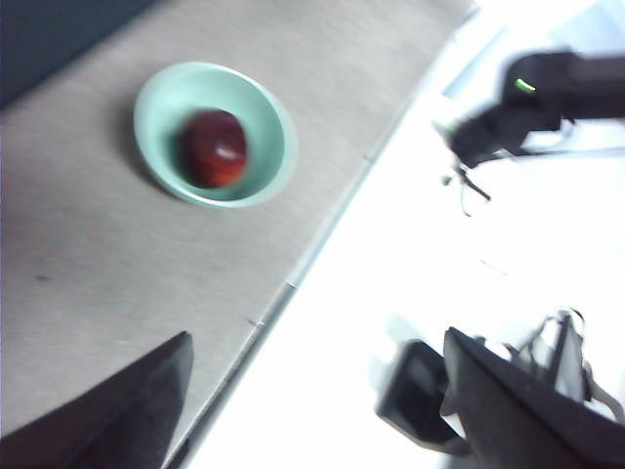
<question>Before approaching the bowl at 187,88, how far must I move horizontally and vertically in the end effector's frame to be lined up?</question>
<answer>left: 11.0 centimetres and up: 5.6 centimetres</answer>
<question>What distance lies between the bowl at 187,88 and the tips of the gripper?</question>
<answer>30.8 centimetres</answer>
